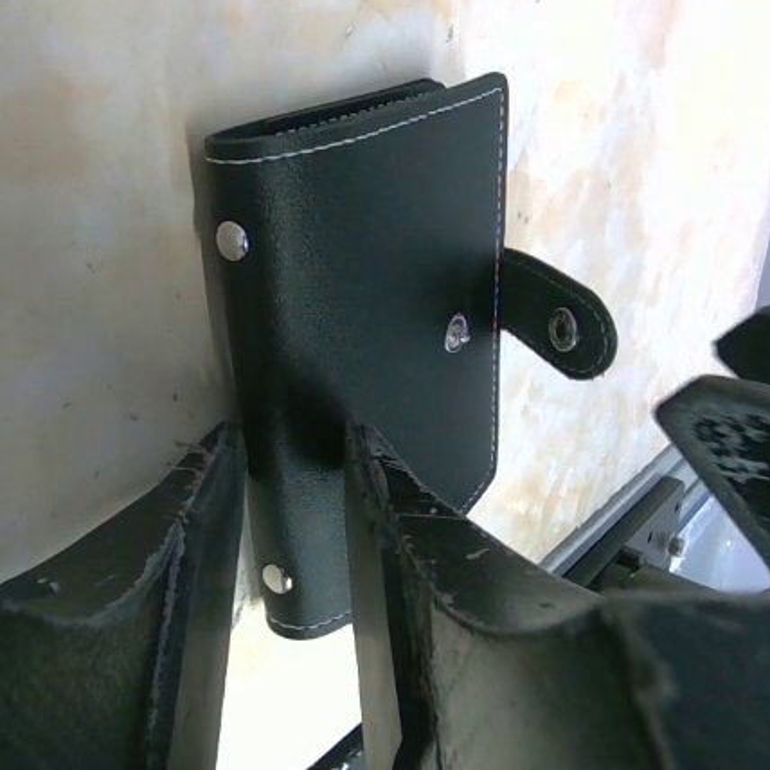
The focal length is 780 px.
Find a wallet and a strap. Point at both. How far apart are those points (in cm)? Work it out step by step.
Wallet: at (376, 285), depth: about 15.1 cm
Strap: at (556, 315), depth: about 16.0 cm
Gap across the image: about 3.9 cm
Depth gap = 16.0 - 15.1 = 0.9 cm
Distance = sqrt(gap across the image^2 + depth gap^2) = sqrt(3.9^2 + 0.9^2) = 4.0 cm
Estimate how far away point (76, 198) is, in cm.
11.7
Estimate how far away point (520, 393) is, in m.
0.254
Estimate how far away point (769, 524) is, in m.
0.118
